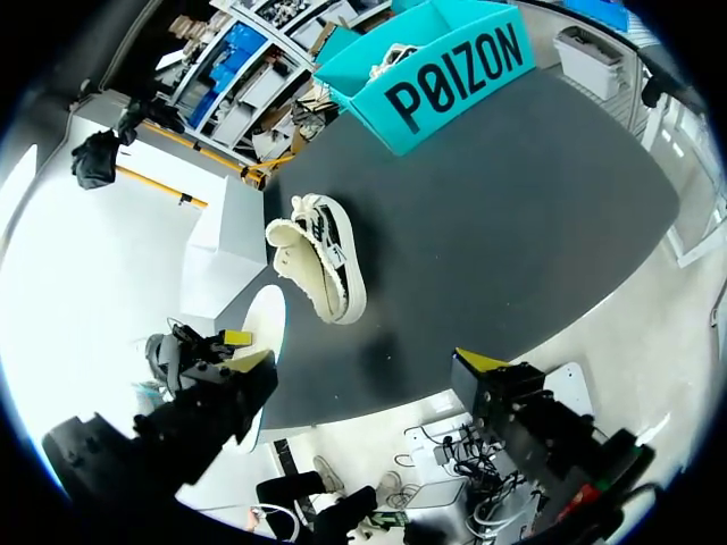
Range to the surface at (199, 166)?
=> 169.8 centimeters
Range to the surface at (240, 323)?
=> 59.1 centimeters
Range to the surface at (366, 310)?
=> 36.7 centimeters
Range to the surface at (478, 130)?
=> 31.9 centimeters
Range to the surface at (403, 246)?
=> 35.6 centimeters
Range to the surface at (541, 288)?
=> 23.0 centimeters
